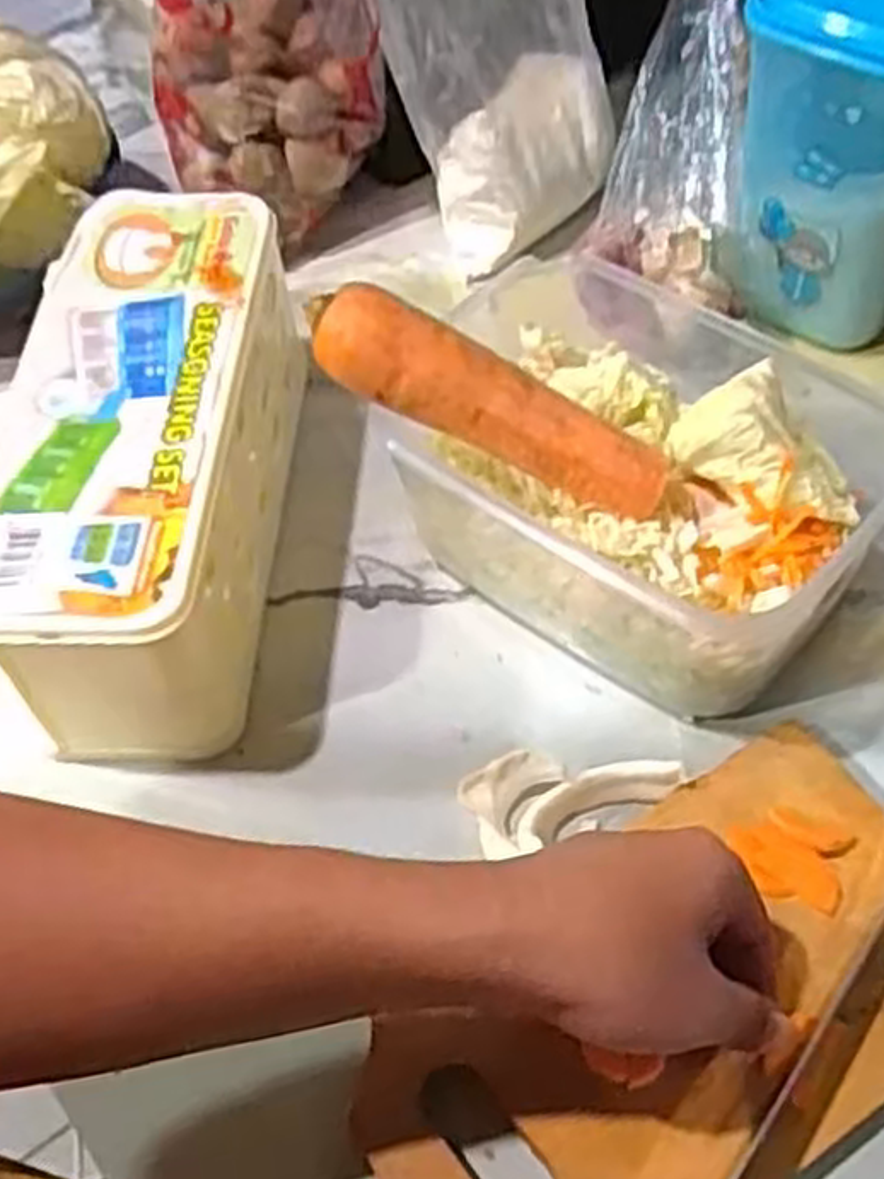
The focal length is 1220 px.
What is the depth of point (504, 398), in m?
0.46
